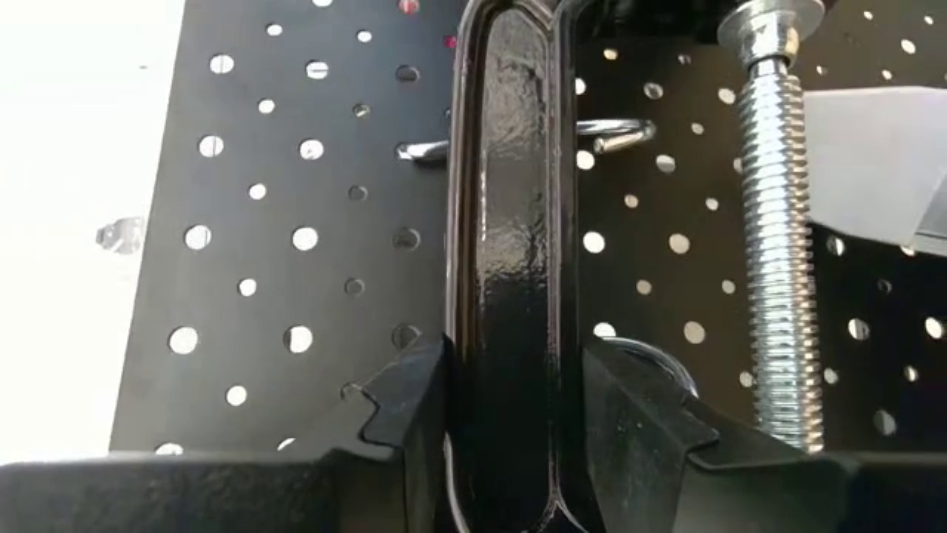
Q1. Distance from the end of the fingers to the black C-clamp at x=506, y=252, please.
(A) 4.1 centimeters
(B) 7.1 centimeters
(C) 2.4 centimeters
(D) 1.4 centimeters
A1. (C) 2.4 centimeters

